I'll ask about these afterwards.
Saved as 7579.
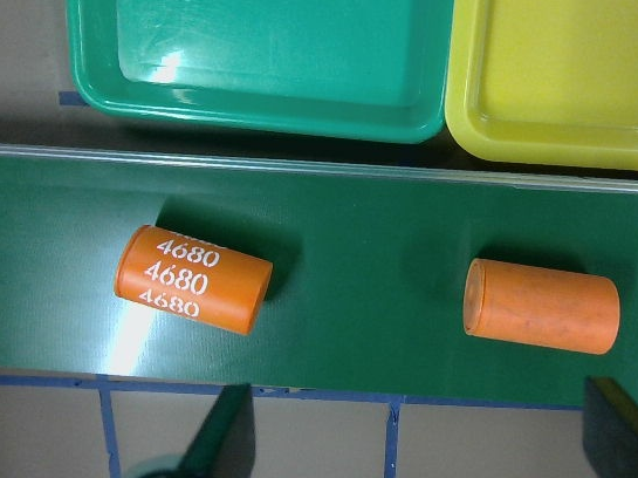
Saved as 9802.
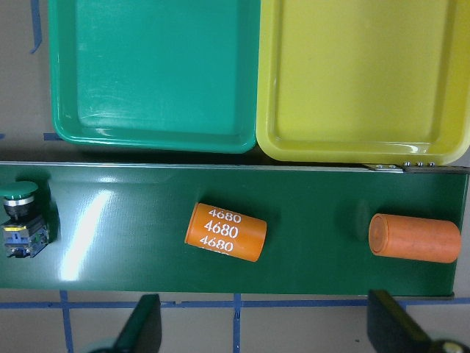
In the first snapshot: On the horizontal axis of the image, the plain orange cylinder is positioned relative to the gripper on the right.
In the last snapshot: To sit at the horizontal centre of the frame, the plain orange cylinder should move left.
